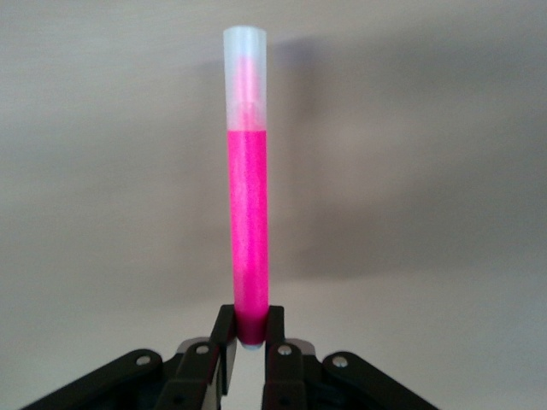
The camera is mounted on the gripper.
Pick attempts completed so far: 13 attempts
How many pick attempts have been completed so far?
13 attempts
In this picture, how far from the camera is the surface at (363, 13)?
roughly 0.147 metres
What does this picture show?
It shows a bright pink pen or marker with a clear, frosted end, held upright on the photo by a black gripper.
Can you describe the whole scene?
Two black gripper jaws come in from the bottom of the view and meet around the end of a bright pink pen-like object. The other end of the object is translucent and whitish. Behind it is a plain, smooth grey surface with soft, blurry shadows or reflections.
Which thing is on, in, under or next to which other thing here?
A bright pink pen or marker is between the tips of the black gripper's two jaws.
